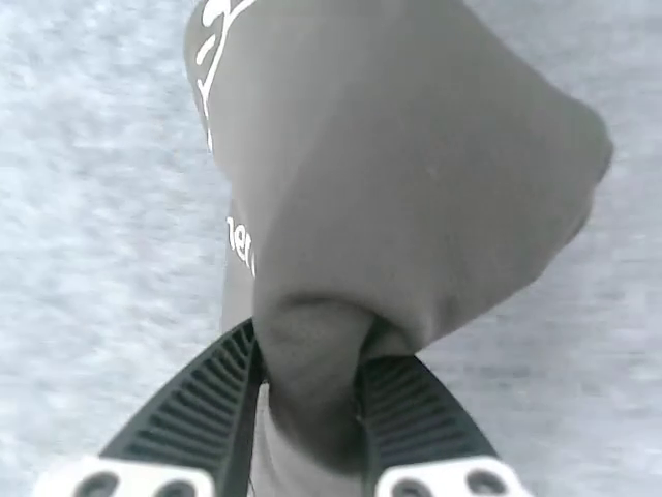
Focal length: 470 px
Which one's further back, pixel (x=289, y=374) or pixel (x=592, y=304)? pixel (x=592, y=304)
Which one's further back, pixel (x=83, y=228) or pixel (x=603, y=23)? pixel (x=83, y=228)
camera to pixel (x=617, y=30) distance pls 0.202 meters
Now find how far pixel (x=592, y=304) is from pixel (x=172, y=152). 0.216 meters
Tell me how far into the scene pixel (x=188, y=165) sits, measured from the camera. 0.229 meters
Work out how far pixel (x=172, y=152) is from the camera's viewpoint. 0.229 meters
